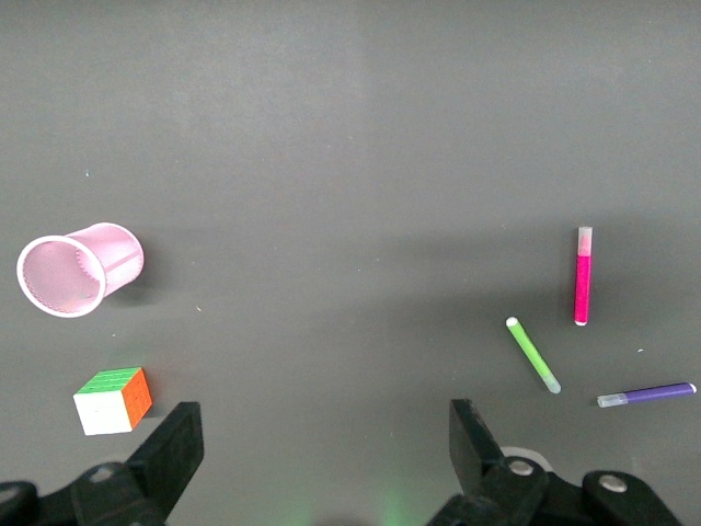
Q1. Say the depth of the spot at pixel <539, 214>. In m, please. Roughly is fine. Just the number.
A1. 0.52

Q2. Camera distance of the colour cube in m? Roughly is fine. Just the number. It may not be in the frame, in which case answer N/A.
A2. 0.52

Q3. So how far away from us is the pink cup in this picture in m? Roughly is fine. Just the number. It may not be in the frame, in which case answer N/A.
A3. 0.49

